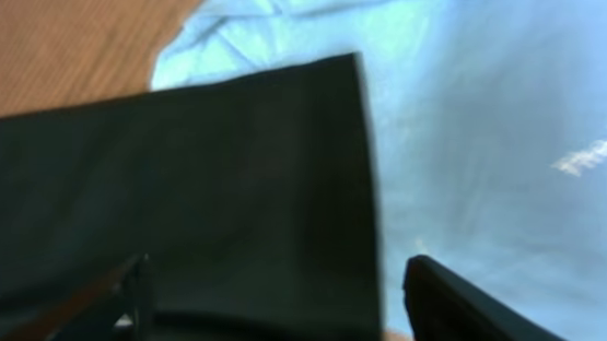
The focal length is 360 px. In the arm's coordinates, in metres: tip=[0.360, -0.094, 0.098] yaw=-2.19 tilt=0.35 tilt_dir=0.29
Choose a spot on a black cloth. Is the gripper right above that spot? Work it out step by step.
Black cloth: at (208, 176)
Spot straight below the gripper: (333, 168)
Offset right in the image ≈ -0.074 m
Offset up in the image ≈ -0.012 m
Image right, in the arm's axes = (cos(yaw), sin(yaw)) = (cos(-2.19), sin(-2.19)) = (-0.580, -0.814)
Image up, in the arm's axes = (-sin(yaw), cos(yaw)) = (0.814, -0.580)
Move = offset right × image right + offset up × image up = -0.074 × (-0.580, -0.814) + (-0.012) × (0.814, -0.580) = (0.033, 0.067) m
Target = tip + move = (0.360, -0.094) + (0.033, 0.067) = (0.393, -0.027) m
Length of the move = √(0.033² + 0.067²) = 0.075 m
Lined up (within 0.02 m)? 0.075 ≥ 0.02, so no
